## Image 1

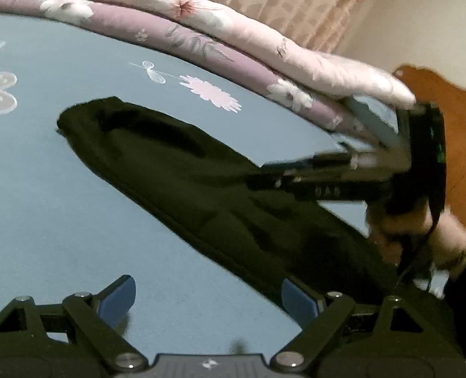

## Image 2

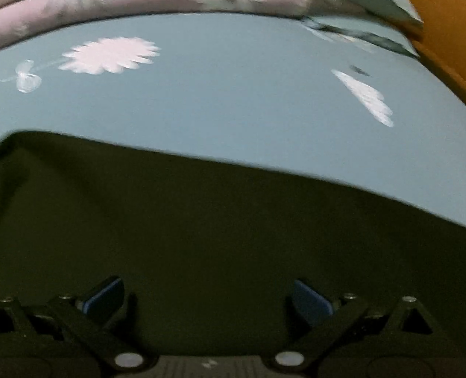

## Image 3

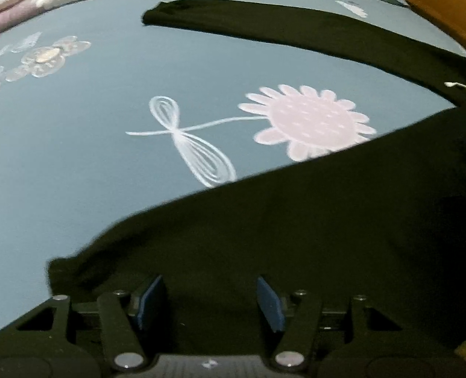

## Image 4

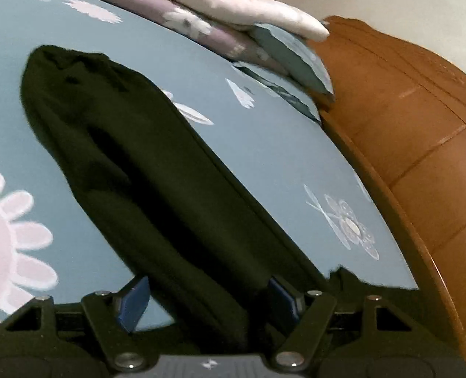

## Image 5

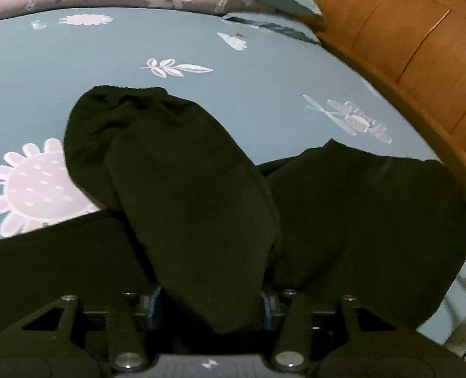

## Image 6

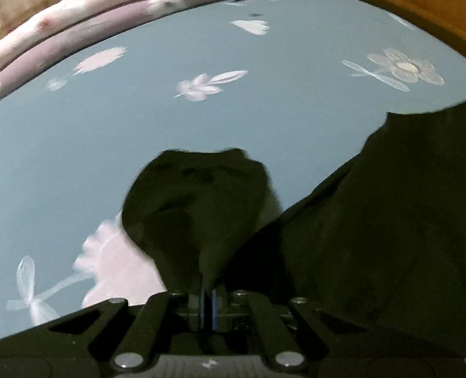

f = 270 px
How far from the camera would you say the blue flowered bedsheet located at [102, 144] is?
Its depth is about 0.375 m.
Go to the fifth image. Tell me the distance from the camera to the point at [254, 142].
The depth is 0.344 m.
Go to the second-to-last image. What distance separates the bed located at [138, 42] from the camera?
It's 0.488 m away.
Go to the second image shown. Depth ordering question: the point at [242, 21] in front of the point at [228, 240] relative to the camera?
No
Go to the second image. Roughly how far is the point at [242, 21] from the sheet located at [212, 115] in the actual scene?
The distance is about 0.342 m.
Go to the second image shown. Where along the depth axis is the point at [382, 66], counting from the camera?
Somewhere near 0.486 m.
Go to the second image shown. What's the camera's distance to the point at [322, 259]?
0.179 m, roughly.
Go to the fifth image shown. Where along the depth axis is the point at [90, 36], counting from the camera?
About 0.469 m from the camera.
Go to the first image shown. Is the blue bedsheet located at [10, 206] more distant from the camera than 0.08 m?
Yes
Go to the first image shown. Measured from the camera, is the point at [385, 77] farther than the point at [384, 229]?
Yes
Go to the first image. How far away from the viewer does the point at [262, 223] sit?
0.301 m.
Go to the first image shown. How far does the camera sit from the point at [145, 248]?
0.208 m.
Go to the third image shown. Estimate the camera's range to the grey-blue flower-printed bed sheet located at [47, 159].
It's about 0.234 m away.
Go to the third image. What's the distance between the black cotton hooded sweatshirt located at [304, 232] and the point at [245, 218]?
That's roughly 0.042 m.
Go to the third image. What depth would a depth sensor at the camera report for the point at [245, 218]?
About 0.188 m from the camera.
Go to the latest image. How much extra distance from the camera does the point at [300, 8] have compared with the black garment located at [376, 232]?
0.447 m.
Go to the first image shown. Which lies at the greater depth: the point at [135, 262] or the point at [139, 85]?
The point at [139, 85] is more distant.
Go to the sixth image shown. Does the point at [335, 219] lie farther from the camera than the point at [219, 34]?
No
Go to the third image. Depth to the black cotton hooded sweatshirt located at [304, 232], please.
Its depth is about 0.183 m.
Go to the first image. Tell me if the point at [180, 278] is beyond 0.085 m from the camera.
Yes
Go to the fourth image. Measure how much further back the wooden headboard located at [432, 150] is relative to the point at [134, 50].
Depth difference is 0.287 m.
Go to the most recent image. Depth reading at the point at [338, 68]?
Roughly 0.434 m.
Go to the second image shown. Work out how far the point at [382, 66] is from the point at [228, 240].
~0.546 m
